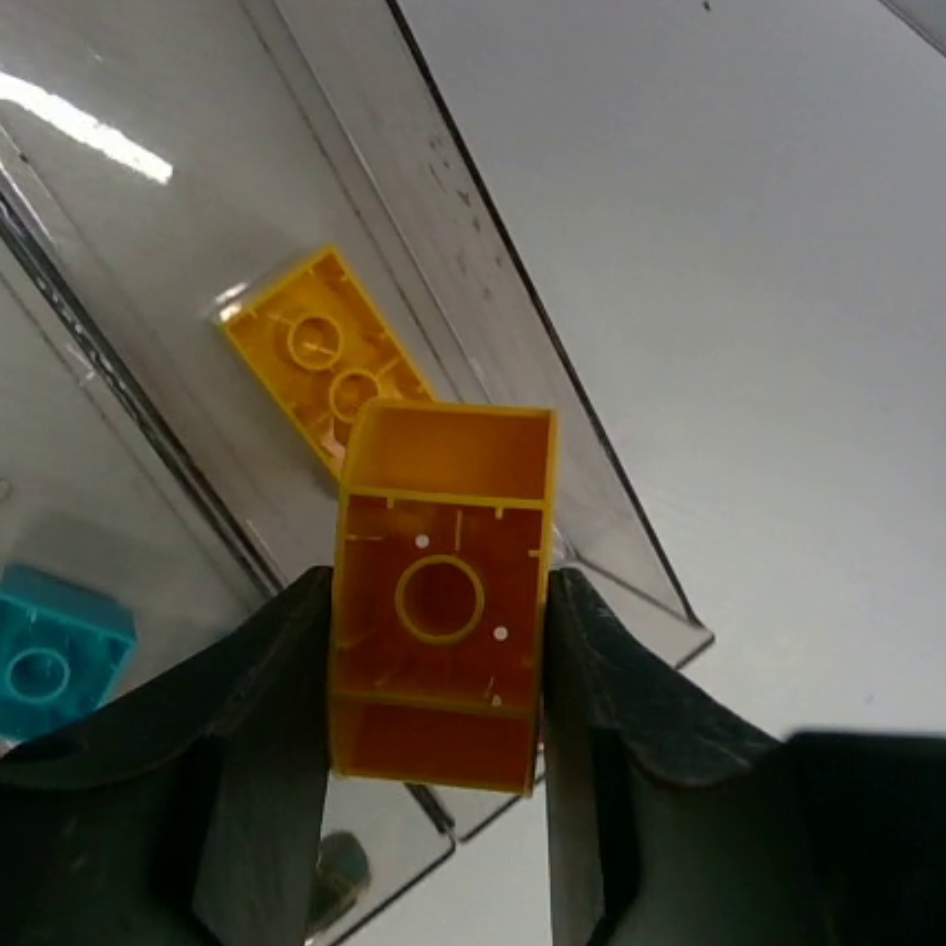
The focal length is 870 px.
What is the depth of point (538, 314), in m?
0.242
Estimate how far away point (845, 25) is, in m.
0.261
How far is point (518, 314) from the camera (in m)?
0.239
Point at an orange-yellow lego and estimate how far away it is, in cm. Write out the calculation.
Position in the image: (445, 485)
Edge pixels: (428, 782), (453, 405)
Apparent span = √((453 − 428)² + (782 − 405)²) = 378 px
True span ≈ 6.0 cm
Distance from the camera = focal length × true span ÷ apparent span = 870 × 6.0 ÷ 378 = 13.8 cm
